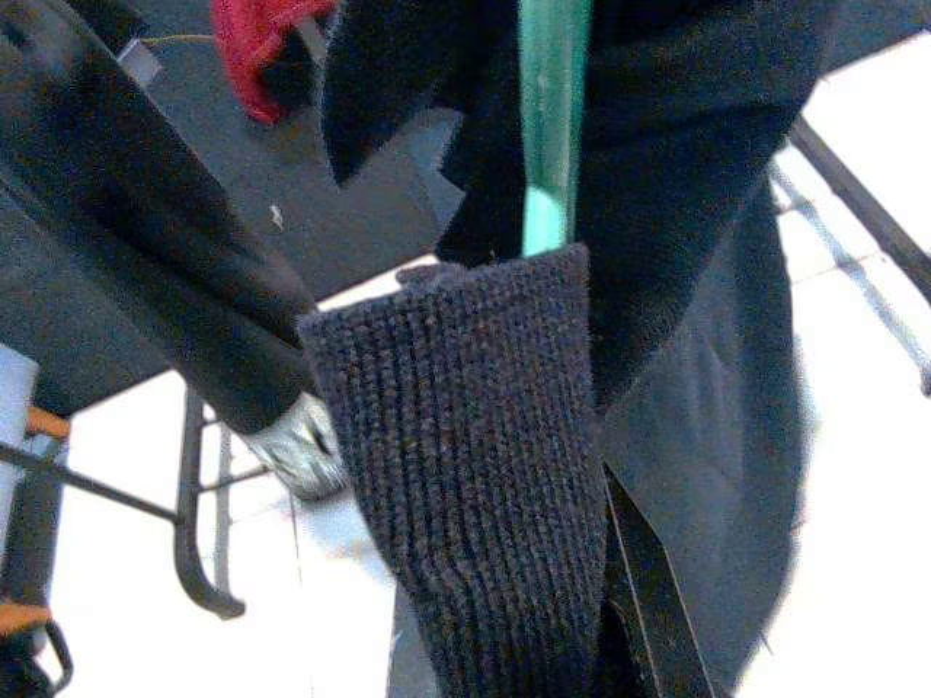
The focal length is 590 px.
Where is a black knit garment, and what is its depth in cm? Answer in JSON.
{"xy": [454, 377], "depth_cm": 5.7}
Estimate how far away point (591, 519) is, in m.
0.064
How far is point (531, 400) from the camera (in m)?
0.061
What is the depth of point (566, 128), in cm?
7.3
